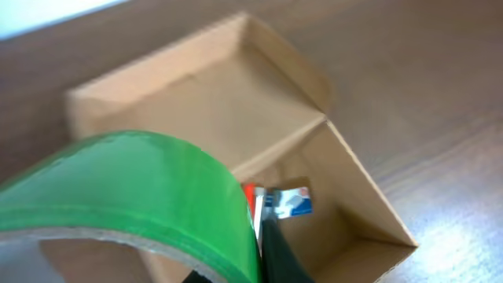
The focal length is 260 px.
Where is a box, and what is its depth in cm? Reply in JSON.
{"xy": [225, 90], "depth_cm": 26.3}
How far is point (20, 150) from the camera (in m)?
0.309
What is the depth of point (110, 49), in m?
0.355
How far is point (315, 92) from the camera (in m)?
0.251
